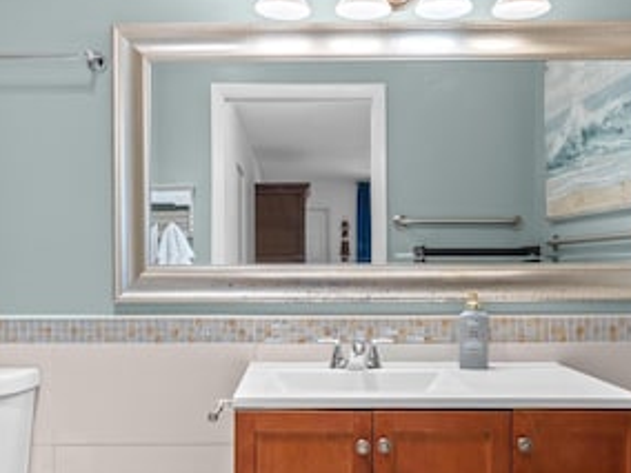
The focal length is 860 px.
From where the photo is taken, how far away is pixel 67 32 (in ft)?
7.91

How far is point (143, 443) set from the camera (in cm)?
237

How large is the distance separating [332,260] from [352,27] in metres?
0.65

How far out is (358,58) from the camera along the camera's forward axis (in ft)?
7.87

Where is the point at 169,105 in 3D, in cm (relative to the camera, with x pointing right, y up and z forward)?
(-41, 37, 241)

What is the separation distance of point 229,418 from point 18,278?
71cm

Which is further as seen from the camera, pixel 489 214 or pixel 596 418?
pixel 489 214

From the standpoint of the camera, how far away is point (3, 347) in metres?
2.37

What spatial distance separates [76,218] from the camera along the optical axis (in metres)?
2.40

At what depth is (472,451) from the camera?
181 cm

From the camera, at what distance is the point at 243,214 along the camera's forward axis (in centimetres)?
238

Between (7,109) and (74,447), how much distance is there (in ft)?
3.15

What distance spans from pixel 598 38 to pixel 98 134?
1.41m

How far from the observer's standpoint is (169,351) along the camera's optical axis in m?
2.38

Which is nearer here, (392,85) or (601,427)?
(601,427)

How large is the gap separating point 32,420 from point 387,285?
3.45 ft

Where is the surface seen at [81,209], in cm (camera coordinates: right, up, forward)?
(-66, 7, 240)

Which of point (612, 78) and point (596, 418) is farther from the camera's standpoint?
point (612, 78)

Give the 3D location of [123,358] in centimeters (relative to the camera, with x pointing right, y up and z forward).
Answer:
(-54, -34, 238)

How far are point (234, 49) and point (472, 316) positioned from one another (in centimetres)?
98

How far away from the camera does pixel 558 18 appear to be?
242 centimetres
